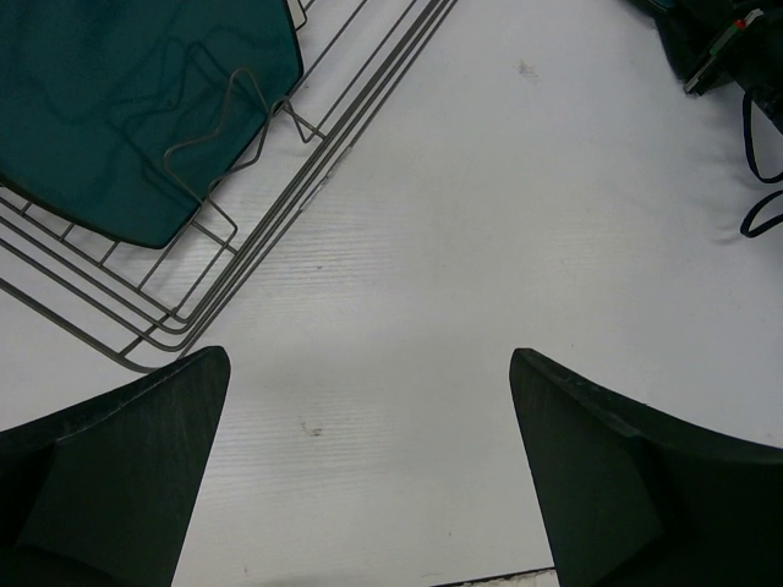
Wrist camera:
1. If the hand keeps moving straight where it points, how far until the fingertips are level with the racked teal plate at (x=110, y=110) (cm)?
13.6 cm
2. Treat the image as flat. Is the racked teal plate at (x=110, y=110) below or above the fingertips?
above
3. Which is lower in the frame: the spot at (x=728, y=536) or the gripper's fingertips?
the spot at (x=728, y=536)
